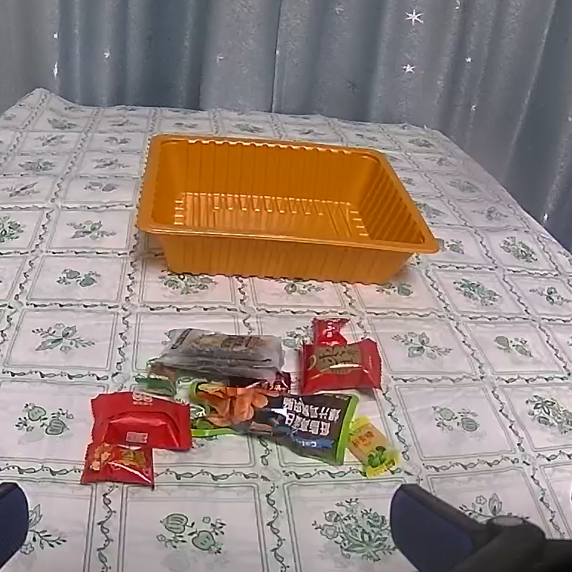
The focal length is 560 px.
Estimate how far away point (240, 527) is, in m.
0.323
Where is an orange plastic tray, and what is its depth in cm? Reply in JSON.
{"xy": [226, 206], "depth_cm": 62.0}
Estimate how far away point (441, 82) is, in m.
0.898
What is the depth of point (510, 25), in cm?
86.0
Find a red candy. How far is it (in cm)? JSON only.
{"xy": [333, 364], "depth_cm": 39.7}
